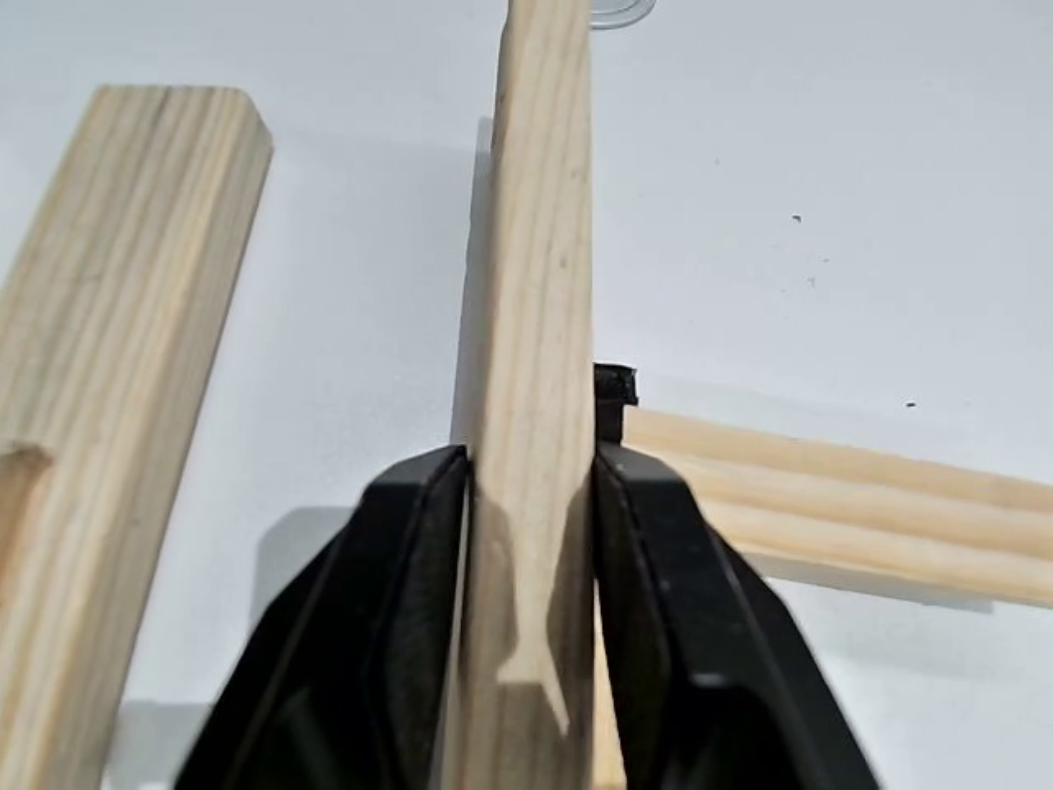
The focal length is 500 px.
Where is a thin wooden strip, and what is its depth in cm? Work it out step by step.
Position in the image: (854, 511)
Endpoints: (824, 586), (850, 449)
Size in pixels = √((850 - 824)² + (586 - 449)²) = 139 px
True size ≈ 3.5 cm
Depth = focal length × true size / size in pixels = 500 × 3.5 / 139 = 12.6 cm
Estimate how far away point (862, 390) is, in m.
0.150
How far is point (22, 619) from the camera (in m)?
0.087
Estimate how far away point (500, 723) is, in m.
0.077
